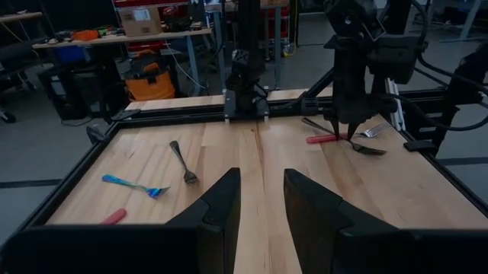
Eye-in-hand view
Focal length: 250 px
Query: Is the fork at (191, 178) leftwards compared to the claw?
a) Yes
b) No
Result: a
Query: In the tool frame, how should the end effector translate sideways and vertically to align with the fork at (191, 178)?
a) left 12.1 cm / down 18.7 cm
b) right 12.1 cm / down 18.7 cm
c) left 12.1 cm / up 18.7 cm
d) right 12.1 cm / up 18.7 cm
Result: a
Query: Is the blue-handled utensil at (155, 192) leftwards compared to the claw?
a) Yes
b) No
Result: a
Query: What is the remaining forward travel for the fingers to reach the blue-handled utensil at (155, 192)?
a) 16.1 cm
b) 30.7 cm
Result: b
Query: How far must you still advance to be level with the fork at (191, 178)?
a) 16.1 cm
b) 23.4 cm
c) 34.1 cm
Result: c
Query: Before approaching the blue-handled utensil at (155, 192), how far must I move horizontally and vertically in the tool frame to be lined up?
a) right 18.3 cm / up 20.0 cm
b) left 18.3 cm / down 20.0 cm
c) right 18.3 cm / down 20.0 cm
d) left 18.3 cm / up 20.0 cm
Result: b
